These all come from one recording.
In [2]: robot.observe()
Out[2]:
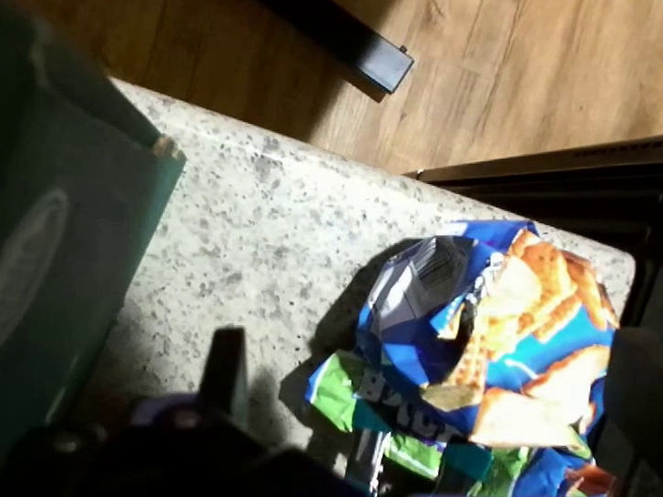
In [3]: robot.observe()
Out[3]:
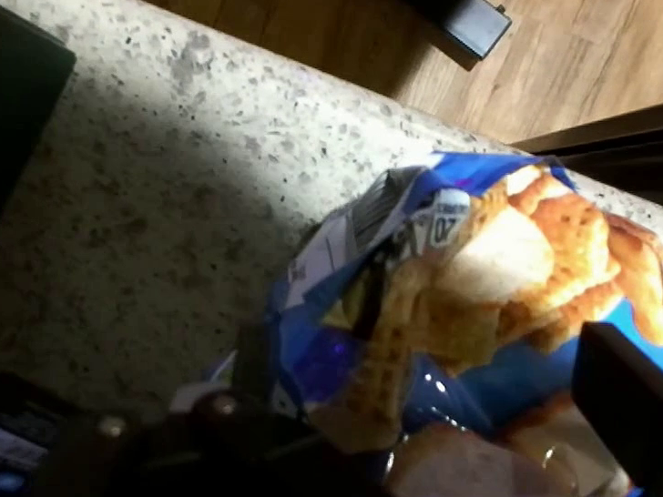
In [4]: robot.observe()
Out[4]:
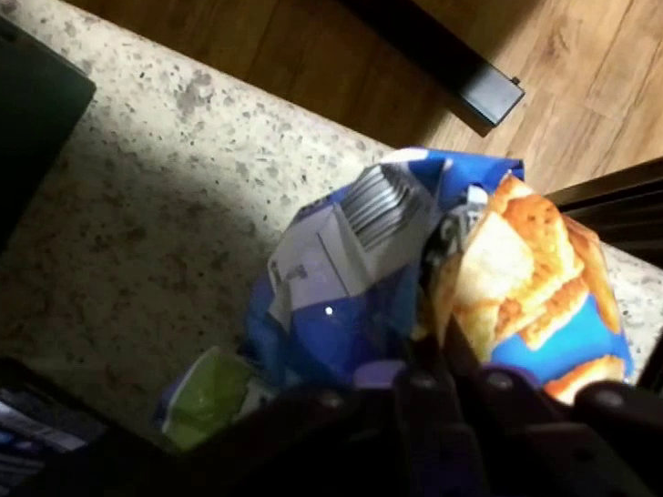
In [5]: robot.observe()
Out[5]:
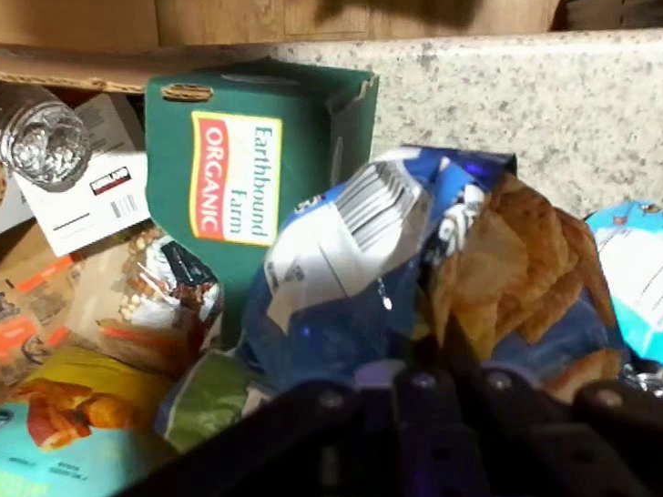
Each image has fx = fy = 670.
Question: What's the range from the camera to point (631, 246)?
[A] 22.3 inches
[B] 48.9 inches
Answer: [A] 22.3 inches

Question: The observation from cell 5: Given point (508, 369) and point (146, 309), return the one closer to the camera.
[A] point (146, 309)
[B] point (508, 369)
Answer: [B] point (508, 369)

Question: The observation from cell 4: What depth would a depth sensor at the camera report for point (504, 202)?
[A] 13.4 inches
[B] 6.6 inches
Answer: [B] 6.6 inches

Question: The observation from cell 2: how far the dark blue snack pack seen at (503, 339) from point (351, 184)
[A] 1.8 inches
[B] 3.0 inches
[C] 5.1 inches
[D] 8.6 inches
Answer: [C] 5.1 inches

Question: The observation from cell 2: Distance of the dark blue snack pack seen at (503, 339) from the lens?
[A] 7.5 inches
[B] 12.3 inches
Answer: [B] 12.3 inches

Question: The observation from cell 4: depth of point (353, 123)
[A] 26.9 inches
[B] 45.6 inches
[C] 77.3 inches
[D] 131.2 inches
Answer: [B] 45.6 inches

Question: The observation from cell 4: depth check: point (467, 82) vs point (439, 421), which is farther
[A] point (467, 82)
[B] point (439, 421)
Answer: [A] point (467, 82)

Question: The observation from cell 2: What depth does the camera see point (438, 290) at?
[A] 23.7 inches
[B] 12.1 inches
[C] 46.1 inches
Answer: [B] 12.1 inches

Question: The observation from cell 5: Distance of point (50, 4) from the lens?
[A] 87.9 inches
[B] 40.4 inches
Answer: [B] 40.4 inches

